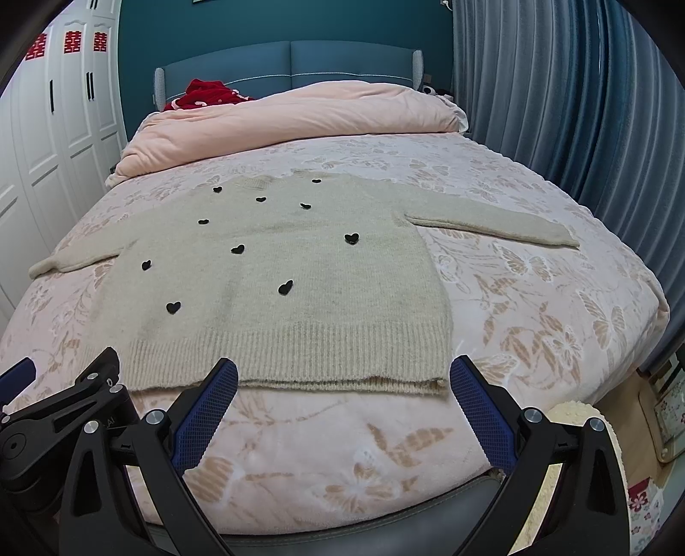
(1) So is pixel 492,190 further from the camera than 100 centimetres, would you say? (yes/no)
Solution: no
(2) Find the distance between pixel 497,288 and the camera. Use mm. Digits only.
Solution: 315
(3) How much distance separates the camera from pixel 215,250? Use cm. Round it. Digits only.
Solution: 35
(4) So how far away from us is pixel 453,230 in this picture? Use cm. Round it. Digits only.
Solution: 42
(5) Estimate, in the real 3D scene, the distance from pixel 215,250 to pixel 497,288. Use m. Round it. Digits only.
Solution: 0.40
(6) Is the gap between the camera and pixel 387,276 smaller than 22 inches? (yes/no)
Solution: yes
